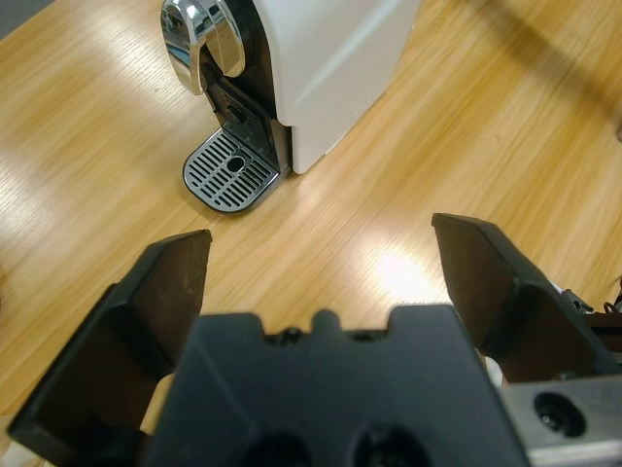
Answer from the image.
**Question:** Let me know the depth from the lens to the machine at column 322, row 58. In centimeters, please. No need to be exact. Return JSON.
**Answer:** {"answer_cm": 20}

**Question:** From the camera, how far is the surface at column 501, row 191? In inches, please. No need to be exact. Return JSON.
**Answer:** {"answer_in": 14}

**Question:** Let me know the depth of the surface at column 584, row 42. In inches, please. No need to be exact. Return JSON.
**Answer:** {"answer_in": 17}

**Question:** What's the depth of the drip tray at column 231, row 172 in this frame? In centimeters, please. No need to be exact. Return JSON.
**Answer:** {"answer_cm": 30}

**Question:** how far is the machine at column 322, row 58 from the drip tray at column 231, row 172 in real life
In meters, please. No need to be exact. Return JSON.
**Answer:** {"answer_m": 0.15}

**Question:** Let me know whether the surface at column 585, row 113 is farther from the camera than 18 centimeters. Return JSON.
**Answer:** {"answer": true}

